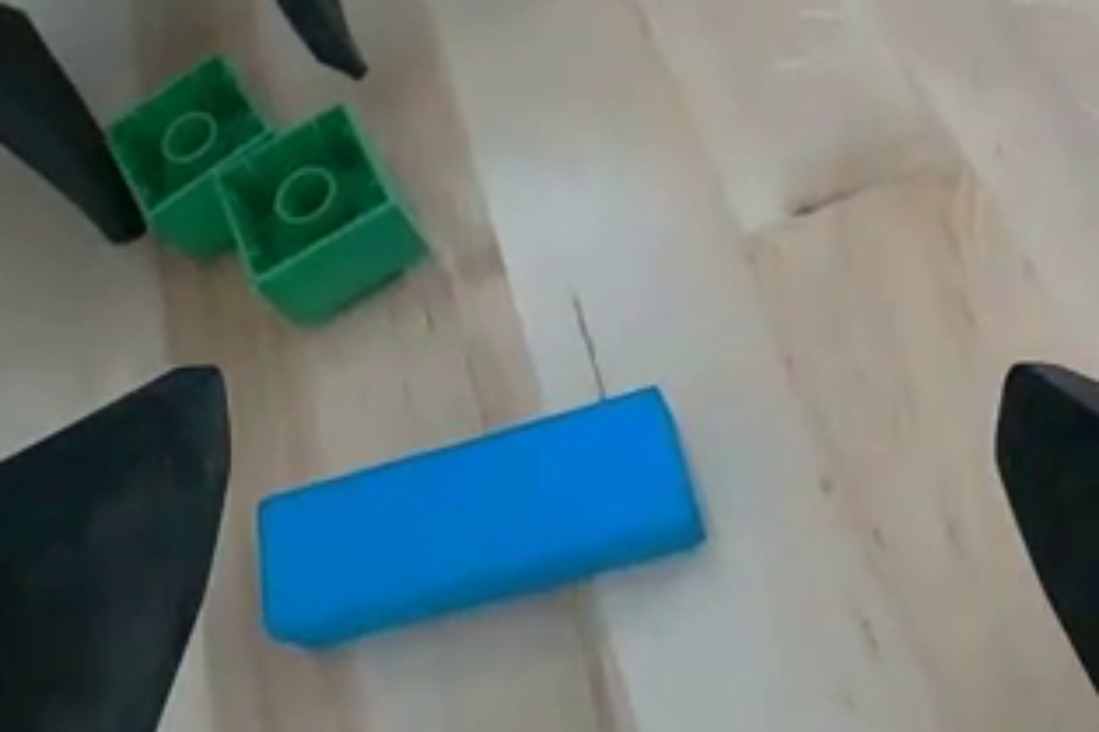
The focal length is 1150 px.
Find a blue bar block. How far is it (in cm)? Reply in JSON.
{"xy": [488, 520], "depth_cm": 18.8}
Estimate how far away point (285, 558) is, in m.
0.195
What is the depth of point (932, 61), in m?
0.225
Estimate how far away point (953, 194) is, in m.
0.210
